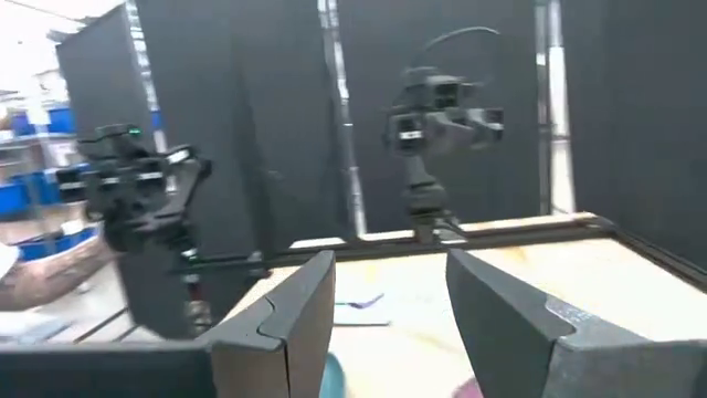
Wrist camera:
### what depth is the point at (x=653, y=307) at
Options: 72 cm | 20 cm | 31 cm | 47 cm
47 cm

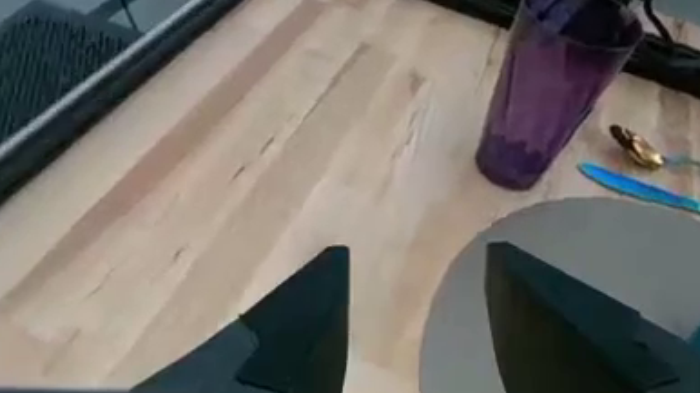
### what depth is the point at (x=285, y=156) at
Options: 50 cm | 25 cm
50 cm

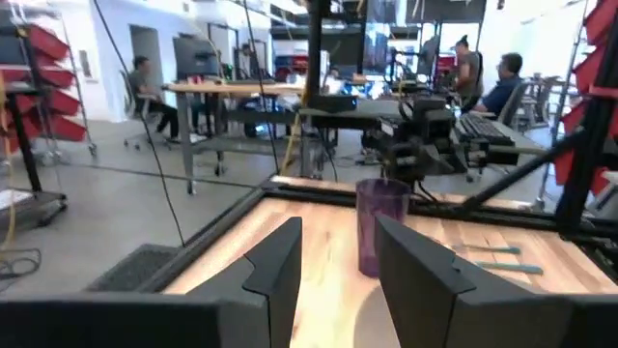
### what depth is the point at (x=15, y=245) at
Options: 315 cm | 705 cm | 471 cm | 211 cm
211 cm

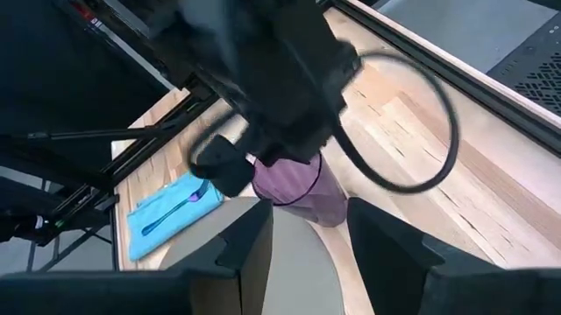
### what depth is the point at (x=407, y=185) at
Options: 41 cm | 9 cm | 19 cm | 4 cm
41 cm

